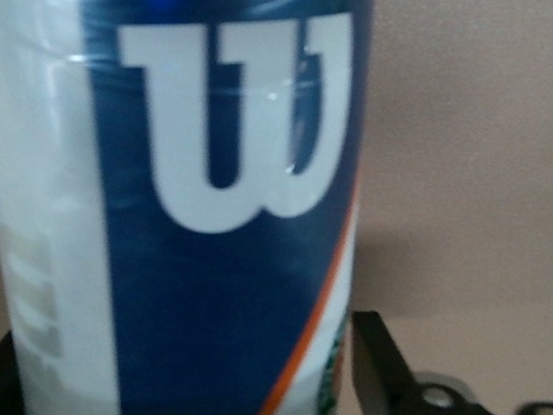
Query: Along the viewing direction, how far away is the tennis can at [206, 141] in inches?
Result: ~3.5 in.
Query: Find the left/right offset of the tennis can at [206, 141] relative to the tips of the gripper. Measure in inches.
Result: Right 0.2 in.
